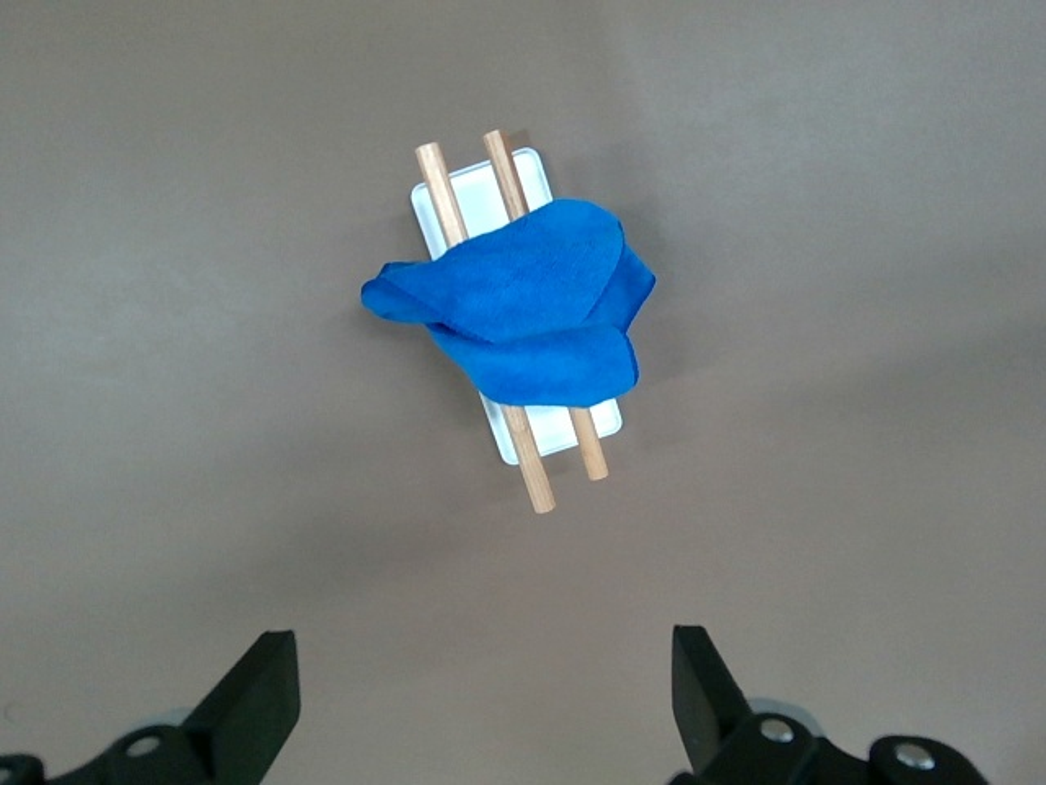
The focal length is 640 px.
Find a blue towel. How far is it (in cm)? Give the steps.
Position in the image: (531, 303)
Edge pixels: (487, 235), (552, 404)
Apparent size = sqrt((552 - 487)**2 + (404 - 235)**2) = 181 px
True size ~ 11.1 cm
Depth = focal length * true size / apparent size = 640 * 11.1 / 181 = 39.2 cm
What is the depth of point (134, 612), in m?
0.57
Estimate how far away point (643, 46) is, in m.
0.48
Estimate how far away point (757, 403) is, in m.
0.53
